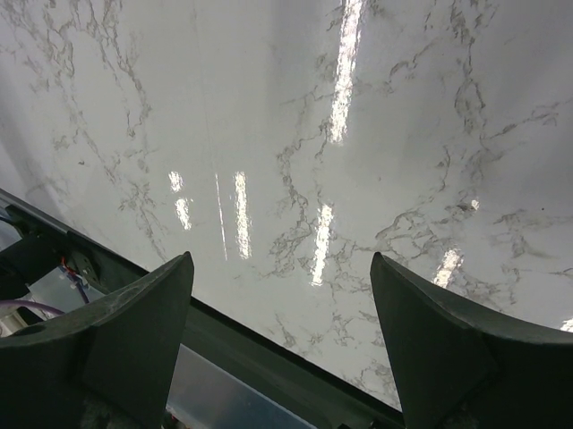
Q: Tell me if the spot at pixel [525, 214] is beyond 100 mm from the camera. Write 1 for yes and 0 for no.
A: 1
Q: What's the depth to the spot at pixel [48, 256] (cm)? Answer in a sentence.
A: In camera coordinates, the spot at pixel [48, 256] has a depth of 50.8 cm.
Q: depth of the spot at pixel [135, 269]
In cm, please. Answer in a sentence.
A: The spot at pixel [135, 269] sits 44.0 cm from the camera.
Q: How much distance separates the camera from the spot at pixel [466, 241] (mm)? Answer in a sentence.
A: In this image, the depth of the spot at pixel [466, 241] is roughly 184 mm.
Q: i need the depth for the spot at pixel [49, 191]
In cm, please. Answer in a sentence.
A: Looking through the camera, the spot at pixel [49, 191] is about 44.4 cm away.
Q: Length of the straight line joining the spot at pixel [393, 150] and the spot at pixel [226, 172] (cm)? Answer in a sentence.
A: The real-world distance between the spot at pixel [393, 150] and the spot at pixel [226, 172] is approximately 12.1 cm.
